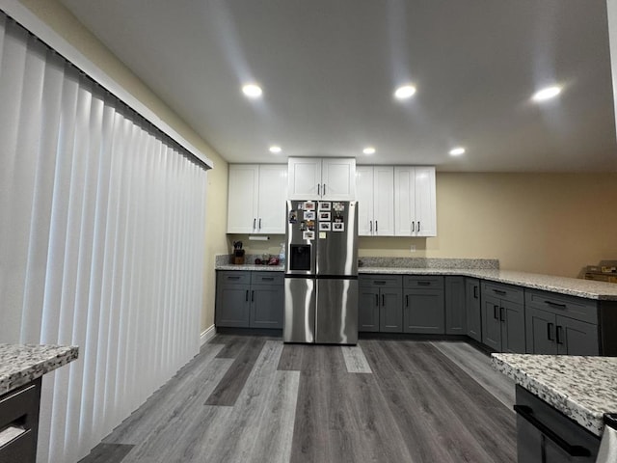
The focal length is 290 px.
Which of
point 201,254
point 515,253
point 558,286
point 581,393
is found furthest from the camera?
point 515,253

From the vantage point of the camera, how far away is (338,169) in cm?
411

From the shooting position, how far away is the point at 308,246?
378cm

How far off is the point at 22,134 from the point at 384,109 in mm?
2446

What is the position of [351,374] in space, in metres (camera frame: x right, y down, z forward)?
(0.41, 1.36, 2.79)

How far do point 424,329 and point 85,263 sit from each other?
12.4 ft

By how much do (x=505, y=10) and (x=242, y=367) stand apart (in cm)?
332

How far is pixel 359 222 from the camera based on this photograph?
14.0 feet

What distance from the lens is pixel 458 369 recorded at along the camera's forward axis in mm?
2949

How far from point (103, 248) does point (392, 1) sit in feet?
7.01

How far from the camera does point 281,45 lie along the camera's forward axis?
1.84m

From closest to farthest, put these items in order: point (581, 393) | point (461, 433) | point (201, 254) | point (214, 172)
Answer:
1. point (581, 393)
2. point (461, 433)
3. point (201, 254)
4. point (214, 172)

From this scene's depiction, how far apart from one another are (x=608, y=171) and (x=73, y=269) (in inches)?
262

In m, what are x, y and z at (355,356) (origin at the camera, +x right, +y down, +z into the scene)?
(0.53, 1.40, 3.30)

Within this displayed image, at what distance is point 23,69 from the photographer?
1295mm

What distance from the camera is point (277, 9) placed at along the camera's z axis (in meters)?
1.57

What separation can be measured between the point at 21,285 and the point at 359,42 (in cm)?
217

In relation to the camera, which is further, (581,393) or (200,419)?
(200,419)

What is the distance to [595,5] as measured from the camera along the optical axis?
58.7 inches

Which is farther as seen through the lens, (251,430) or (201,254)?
(201,254)

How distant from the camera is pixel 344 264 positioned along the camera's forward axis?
148 inches

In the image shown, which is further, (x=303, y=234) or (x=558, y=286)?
(x=303, y=234)

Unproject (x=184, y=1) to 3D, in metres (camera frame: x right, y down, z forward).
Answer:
(-0.64, -1.20, 1.53)
